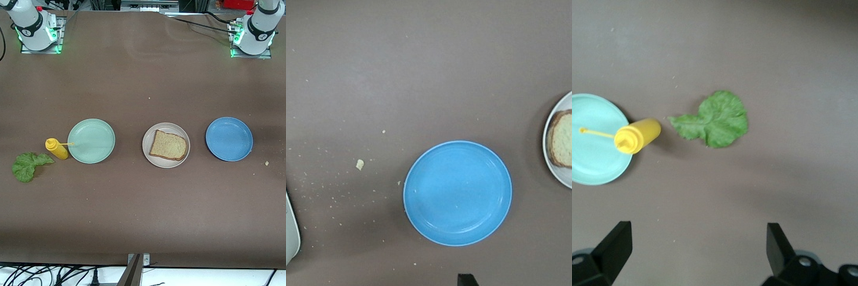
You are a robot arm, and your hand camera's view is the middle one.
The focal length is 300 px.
1. For the blue plate near <457, 194>, is its width over 30 cm?
no
2. Depth to the blue plate near <457, 194>, please. Round it. Tell me briefly.
Estimated at 57 cm.
